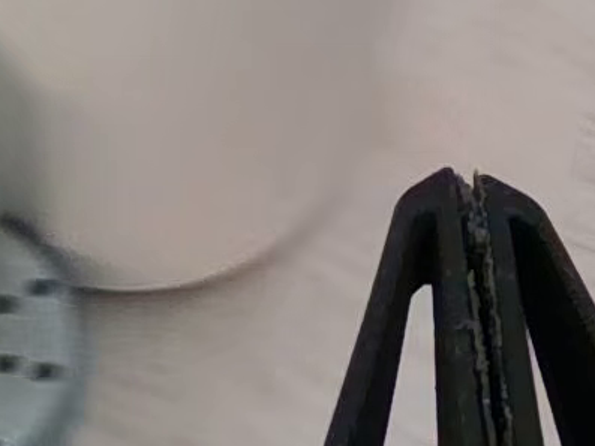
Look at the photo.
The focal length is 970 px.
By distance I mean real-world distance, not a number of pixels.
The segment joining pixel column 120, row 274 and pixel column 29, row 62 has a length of 0.13 m.
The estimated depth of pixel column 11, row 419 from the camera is 0.35 m.
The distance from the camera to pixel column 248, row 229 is 0.40 m.
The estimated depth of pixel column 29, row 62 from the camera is 0.29 m.
